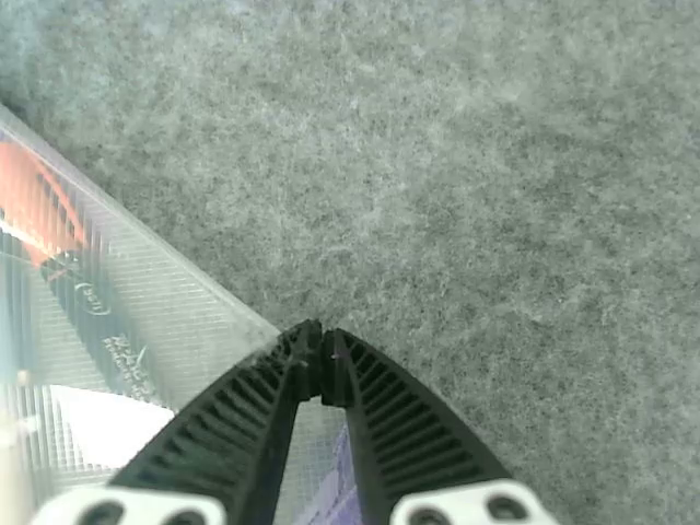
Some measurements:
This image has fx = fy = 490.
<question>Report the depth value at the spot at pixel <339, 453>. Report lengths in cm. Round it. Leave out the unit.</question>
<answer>13</answer>
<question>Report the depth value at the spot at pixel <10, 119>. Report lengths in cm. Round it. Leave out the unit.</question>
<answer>15</answer>
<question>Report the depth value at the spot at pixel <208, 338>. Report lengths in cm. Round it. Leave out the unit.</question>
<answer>14</answer>
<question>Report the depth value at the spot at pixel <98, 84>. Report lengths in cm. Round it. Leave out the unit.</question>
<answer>16</answer>
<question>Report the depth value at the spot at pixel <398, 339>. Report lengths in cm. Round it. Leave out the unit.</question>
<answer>15</answer>
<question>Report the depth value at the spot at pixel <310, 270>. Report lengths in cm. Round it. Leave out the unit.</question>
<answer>15</answer>
